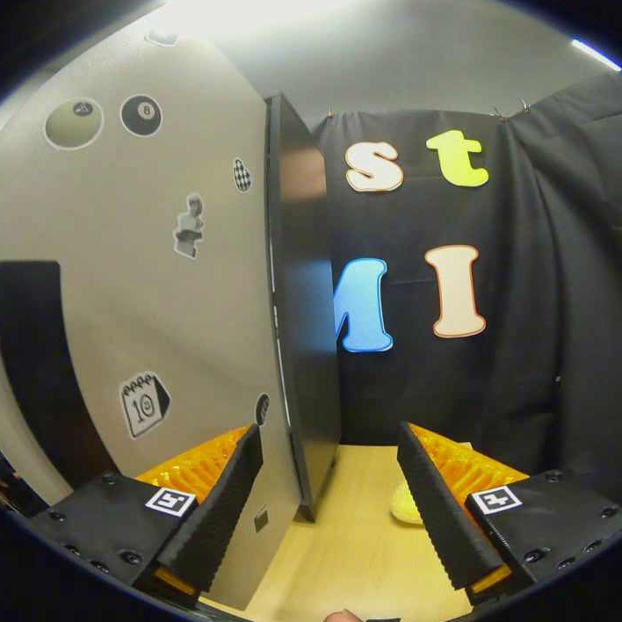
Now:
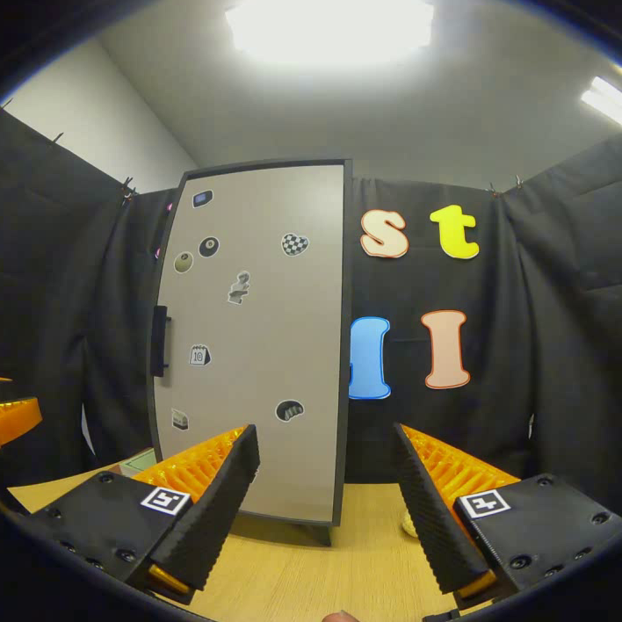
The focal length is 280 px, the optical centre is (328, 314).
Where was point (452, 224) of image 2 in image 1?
[453, 150]
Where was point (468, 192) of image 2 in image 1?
[469, 117]
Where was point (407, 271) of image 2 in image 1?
[404, 203]
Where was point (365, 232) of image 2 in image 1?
[351, 166]
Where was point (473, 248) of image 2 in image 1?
[481, 174]
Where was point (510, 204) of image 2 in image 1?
[520, 128]
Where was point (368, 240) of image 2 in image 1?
[355, 174]
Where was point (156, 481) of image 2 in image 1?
on the gripper
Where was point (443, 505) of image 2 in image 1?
on the gripper
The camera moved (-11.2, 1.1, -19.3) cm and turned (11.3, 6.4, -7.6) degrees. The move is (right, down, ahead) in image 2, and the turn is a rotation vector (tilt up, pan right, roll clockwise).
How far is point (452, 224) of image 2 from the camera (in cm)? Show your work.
Same point in image 1: (453, 150)
Lens distortion: too large to triangulate
Depth by eye ≈ 102.5 cm
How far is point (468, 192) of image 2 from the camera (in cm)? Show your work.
Same point in image 1: (469, 117)
Lens distortion: too large to triangulate
Depth by eye ≈ 103.7 cm
